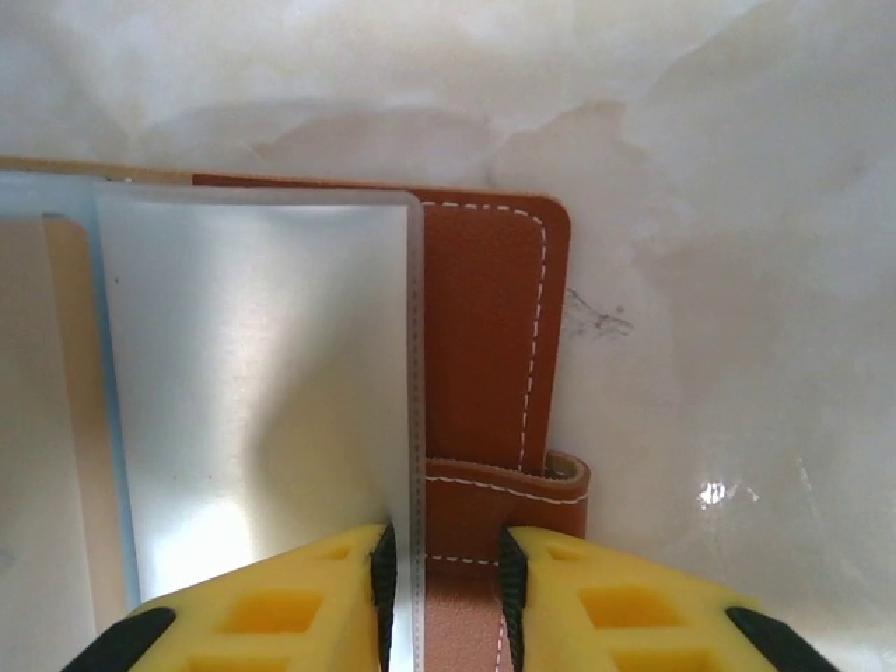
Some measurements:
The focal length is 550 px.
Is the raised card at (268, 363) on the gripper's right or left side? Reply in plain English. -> The answer is left.
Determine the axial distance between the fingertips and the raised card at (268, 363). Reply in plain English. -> Roughly 7mm.
